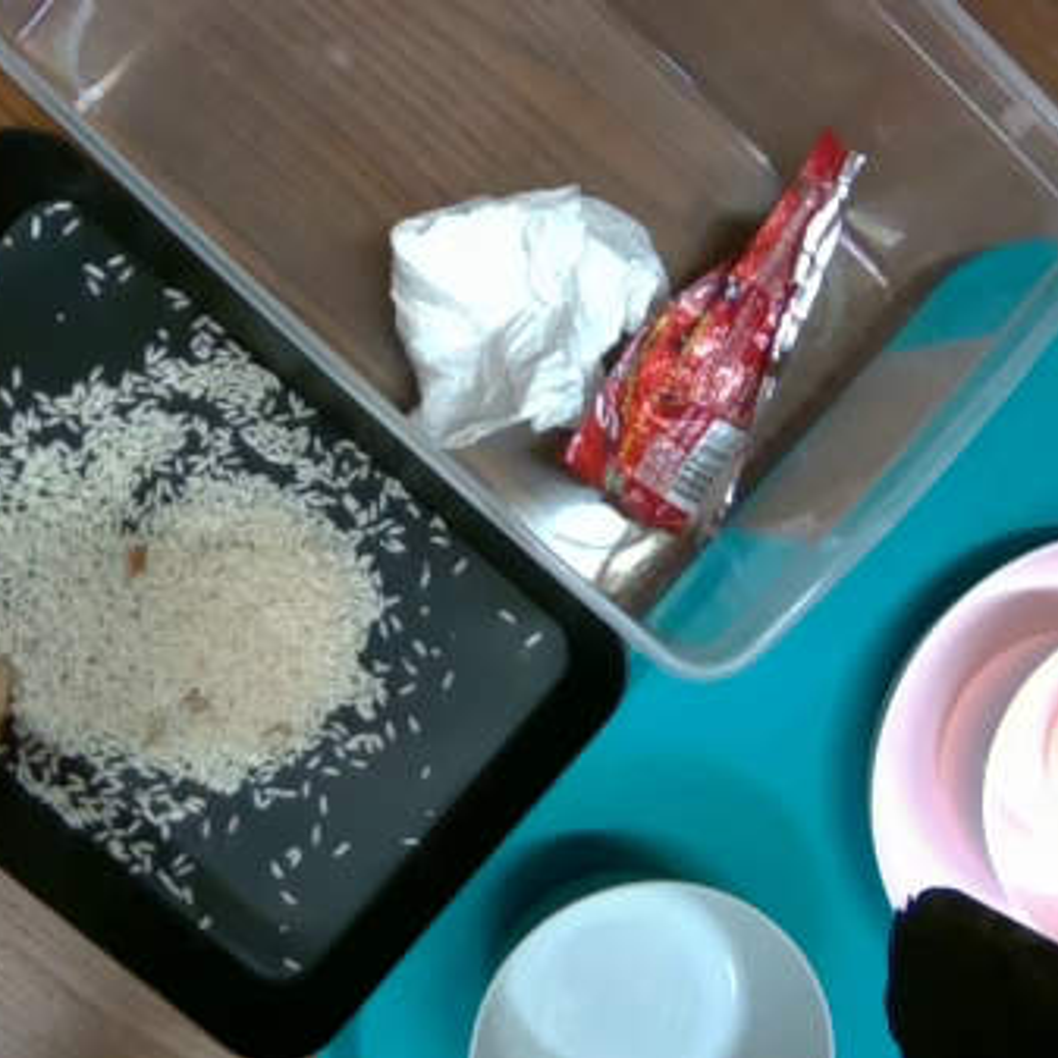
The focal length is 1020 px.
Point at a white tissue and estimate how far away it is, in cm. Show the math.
Position in the image: (525, 271)
Opposite edges: (399, 335), (664, 284)
Size in pixels = sqrt((664 - 399)^2 + (335 - 284)^2) = 270 px
True size ≈ 8.6 cm
Distance from the camera = focal length * true size / size in pixels = 1020 * 8.6 / 270 = 32.5 cm
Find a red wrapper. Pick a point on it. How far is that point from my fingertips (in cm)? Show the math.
Where the fingertips would meet: at (400, 928), depth ≈ 9.5 cm
Red wrapper: at (660, 441), depth ≈ 32.8 cm
Forward = object depth - fingertip depth = 32.8 - 9.5 = 23.3 cm
Right of the fingertips ≈ 8.1 cm
Down from the fingertips ≈ -7.4 cm
Total distance = sqrt(forward^2 + right^2 + down^2) = sqrt(23.3^2 + 8.1^2 + (-7.4)^2) = 25.8 cm
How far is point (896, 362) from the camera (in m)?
0.34
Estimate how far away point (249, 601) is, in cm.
35.8
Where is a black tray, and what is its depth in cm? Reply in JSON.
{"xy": [437, 798], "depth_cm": 36.7}
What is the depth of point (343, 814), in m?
0.36
